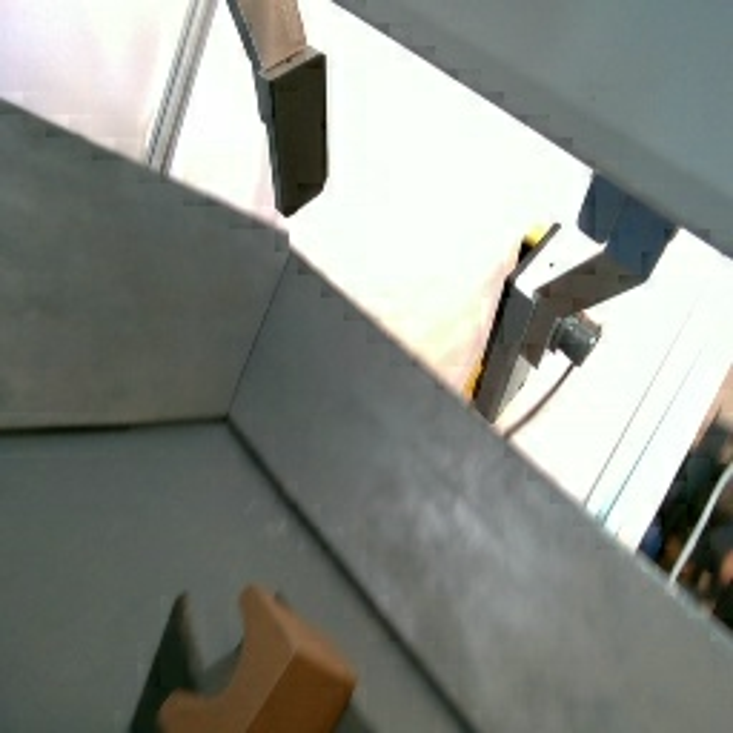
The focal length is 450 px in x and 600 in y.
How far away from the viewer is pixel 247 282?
579 millimetres

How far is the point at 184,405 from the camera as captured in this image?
0.480 meters

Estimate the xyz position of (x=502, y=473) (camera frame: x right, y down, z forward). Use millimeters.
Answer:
(155, 84, 481)

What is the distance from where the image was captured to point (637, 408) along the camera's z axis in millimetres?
518

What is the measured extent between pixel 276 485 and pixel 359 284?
0.288 metres

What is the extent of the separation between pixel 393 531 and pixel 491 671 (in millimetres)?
128

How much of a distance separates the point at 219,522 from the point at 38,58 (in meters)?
0.782

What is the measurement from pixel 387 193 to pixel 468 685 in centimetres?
50.8

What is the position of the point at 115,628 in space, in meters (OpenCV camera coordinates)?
(-0.155, 0.125, 0.284)

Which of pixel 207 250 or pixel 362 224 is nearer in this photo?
pixel 207 250

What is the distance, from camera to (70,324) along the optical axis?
38.9cm

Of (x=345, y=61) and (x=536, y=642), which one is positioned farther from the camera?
(x=345, y=61)

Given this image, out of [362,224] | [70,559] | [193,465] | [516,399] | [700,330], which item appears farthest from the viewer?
[362,224]

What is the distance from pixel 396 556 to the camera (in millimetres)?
441

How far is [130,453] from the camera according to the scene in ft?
1.338

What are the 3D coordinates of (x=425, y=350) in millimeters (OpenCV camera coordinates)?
(94, -20, 626)

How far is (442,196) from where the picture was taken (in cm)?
63.8

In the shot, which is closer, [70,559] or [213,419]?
[70,559]

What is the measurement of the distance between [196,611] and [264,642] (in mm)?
189

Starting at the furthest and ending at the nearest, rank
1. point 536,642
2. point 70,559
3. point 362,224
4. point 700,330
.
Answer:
point 362,224, point 700,330, point 536,642, point 70,559

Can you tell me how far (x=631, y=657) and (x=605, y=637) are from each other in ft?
0.073

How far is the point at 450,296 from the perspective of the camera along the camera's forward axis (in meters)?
0.613

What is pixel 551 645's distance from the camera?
0.399 metres
